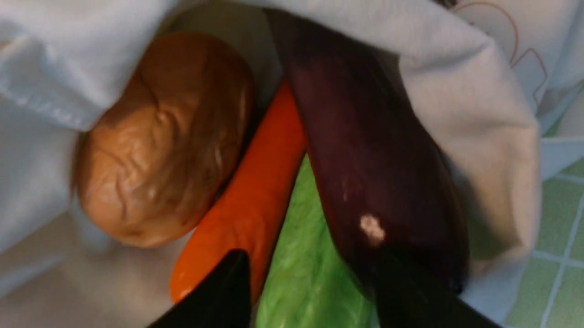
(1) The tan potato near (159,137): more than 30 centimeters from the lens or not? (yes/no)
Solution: no
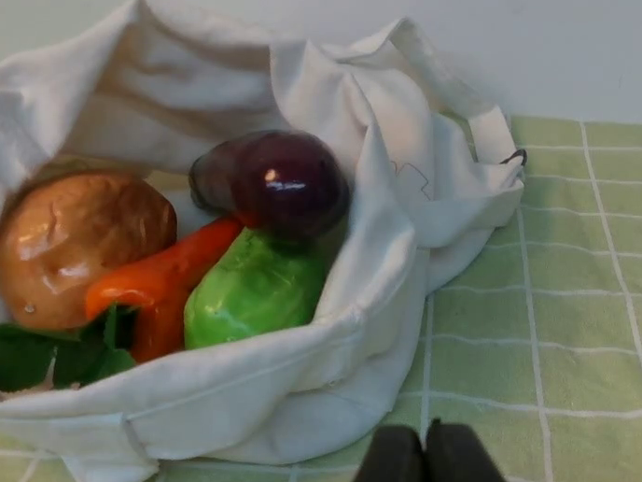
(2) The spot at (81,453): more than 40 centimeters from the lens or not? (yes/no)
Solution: no
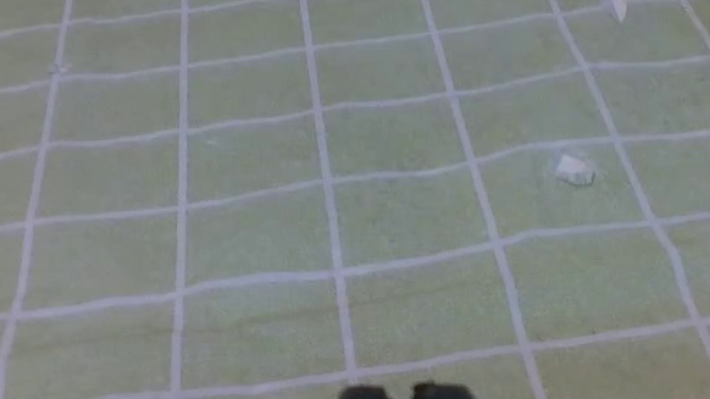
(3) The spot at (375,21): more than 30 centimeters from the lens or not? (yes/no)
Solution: yes
